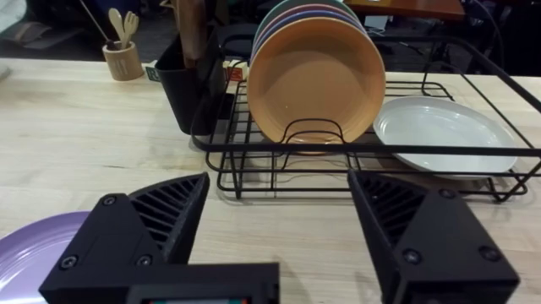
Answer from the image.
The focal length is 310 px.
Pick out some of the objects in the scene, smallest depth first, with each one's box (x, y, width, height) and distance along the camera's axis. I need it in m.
- purple plate: [0, 211, 90, 93]; 0.313 m
- black utensil holder: [156, 27, 70, 108]; 0.370 m
- blue plate: [250, 10, 113, 52]; 0.375 m
- orange plate: [248, 17, 137, 127]; 0.402 m
- black wire dish rack: [192, 36, 349, 167]; 0.423 m
- white plate: [374, 96, 143, 84]; 0.465 m
- wooden spoon: [108, 8, 16, 33]; 0.588 m
- wooden cup: [102, 41, 42, 40]; 0.589 m

